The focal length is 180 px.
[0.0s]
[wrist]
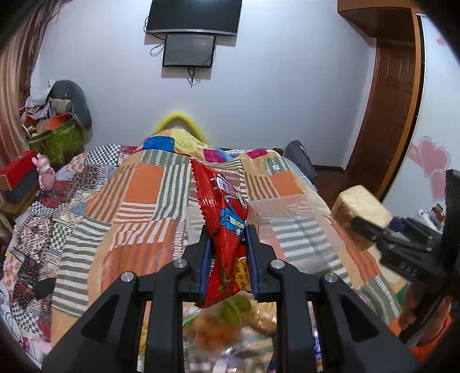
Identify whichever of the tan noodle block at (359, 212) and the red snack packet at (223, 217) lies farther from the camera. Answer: The tan noodle block
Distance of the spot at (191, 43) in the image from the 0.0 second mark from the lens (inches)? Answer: 39.1 inches
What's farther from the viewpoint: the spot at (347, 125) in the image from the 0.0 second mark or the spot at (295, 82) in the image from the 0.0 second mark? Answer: The spot at (347, 125) in the image from the 0.0 second mark
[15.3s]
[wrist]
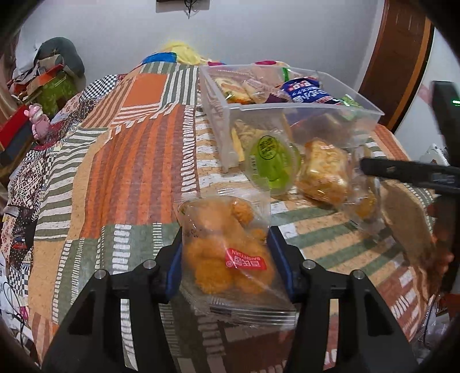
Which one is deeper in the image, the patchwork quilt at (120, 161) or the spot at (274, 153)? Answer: The patchwork quilt at (120, 161)
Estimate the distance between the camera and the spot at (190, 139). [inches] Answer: 8.7 inches
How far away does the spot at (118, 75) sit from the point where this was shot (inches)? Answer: 25.4 inches
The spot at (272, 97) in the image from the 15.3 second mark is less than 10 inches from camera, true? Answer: Yes
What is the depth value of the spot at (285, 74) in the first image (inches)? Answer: 51.9 inches
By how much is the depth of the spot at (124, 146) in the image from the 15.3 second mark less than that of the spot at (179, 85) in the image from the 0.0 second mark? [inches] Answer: 40.2 inches
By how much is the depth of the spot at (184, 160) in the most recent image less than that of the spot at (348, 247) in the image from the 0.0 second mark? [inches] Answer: 4.7 inches
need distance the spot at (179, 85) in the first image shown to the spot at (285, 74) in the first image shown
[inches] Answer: 36.9 inches
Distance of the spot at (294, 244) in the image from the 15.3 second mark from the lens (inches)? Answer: 5.1 inches
